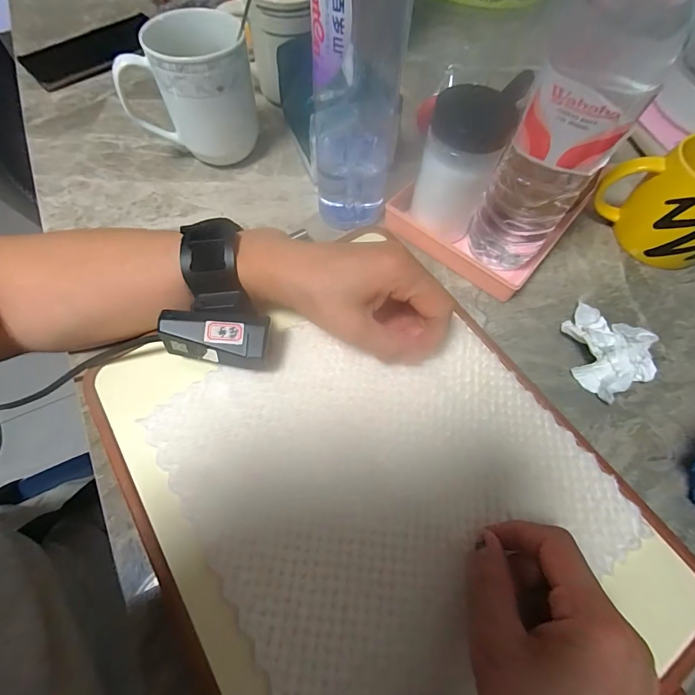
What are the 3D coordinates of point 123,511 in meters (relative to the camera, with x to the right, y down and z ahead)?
(-0.144, 0.106, 0.241)

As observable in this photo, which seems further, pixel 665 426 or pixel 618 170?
pixel 618 170

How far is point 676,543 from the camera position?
226mm

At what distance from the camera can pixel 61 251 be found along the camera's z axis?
246 millimetres

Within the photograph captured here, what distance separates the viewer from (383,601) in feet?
0.676

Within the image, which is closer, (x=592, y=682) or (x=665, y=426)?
(x=592, y=682)

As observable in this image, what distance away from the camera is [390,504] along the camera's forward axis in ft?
0.753

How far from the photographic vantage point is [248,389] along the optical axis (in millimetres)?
257

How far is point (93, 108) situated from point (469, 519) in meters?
0.545

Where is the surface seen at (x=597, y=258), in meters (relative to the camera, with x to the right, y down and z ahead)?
(0.234, -0.083, 0.350)

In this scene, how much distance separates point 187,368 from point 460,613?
0.745ft

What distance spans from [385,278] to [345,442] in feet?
0.357

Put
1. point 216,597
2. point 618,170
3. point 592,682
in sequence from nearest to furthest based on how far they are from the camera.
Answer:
1. point 592,682
2. point 216,597
3. point 618,170

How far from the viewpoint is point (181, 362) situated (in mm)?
268

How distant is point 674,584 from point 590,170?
0.828 feet

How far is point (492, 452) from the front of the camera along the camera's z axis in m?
0.243

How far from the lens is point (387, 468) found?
0.784 feet

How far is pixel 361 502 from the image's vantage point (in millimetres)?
230

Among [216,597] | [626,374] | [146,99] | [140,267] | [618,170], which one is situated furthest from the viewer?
[146,99]

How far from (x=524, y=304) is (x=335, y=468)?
215 mm

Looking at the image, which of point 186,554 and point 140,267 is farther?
point 140,267

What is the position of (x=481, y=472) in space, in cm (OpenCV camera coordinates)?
(8.5, 8.0, 23.8)

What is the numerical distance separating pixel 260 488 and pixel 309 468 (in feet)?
0.105
